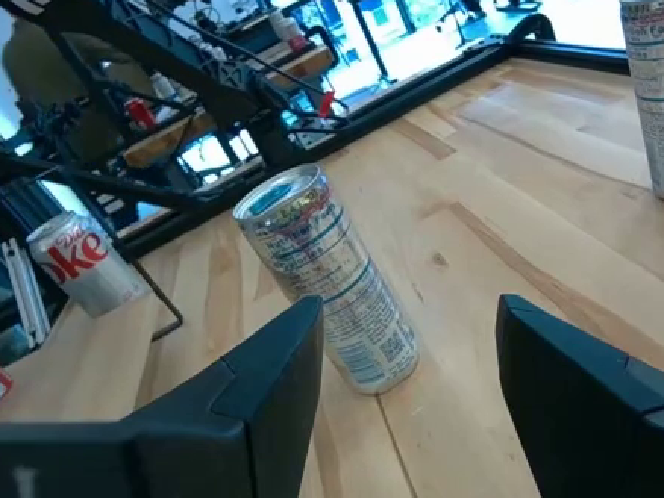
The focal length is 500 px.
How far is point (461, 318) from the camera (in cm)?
32.6
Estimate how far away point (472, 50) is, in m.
0.753
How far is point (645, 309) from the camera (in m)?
0.270
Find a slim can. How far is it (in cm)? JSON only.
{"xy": [76, 256], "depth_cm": 49.0}
